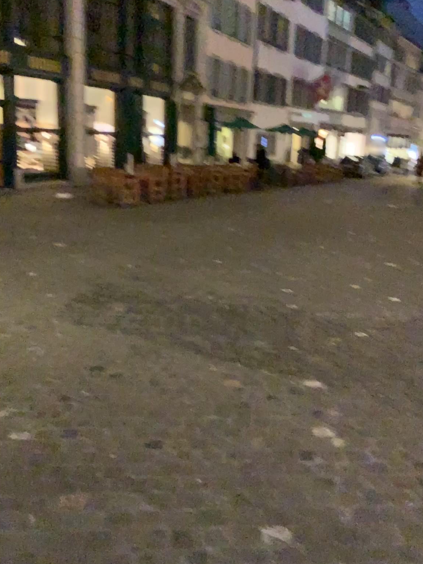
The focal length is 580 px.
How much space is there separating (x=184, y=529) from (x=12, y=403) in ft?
4.40

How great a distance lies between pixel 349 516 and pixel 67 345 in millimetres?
2267

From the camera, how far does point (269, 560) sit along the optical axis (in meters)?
1.86

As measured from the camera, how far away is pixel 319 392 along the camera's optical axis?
311 centimetres

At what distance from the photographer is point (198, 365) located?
3.47 metres

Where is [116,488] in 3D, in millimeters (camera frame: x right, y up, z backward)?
(-364, -791, -2230)

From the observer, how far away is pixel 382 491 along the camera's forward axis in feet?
7.32

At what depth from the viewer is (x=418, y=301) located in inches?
187

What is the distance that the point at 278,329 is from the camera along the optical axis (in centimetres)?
412

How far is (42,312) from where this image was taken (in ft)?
14.7

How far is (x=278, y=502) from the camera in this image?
2152 millimetres

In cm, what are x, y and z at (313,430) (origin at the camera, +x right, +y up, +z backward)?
(47, -69, -269)

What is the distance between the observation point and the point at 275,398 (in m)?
3.04

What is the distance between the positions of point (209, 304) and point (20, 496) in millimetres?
2687

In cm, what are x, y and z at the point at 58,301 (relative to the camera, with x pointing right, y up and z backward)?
(-125, -16, -478)

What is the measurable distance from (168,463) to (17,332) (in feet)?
6.70
